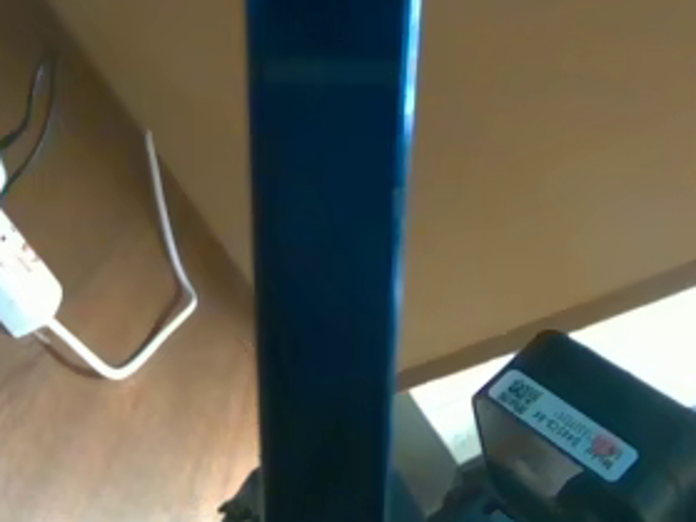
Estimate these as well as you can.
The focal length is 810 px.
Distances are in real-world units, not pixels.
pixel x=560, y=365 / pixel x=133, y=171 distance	83 centimeters
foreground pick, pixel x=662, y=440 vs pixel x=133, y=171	Pixel x=662, y=440
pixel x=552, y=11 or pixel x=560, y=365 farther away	Pixel x=552, y=11
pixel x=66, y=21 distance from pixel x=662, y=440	93 centimeters
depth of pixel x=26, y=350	64 centimeters
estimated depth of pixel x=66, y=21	94 centimeters
